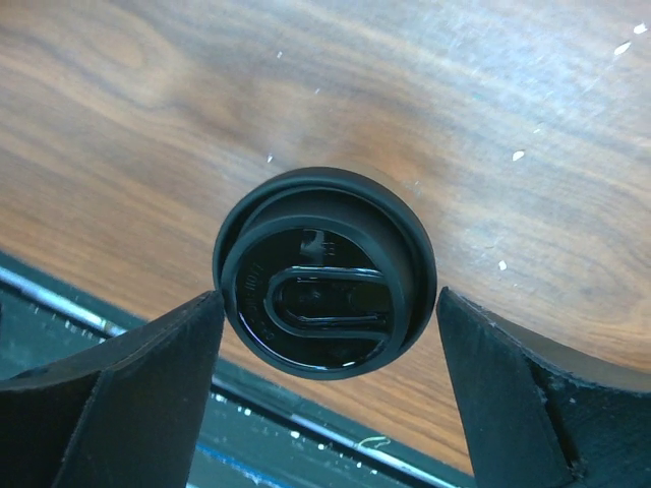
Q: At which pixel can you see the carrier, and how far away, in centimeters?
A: no carrier in this image
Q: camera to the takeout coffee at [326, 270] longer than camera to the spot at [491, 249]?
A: no
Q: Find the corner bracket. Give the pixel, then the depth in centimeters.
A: not in frame
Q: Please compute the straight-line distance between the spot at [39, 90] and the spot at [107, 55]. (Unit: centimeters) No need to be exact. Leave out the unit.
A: 5
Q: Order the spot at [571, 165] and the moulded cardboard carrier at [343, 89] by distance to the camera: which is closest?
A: not found
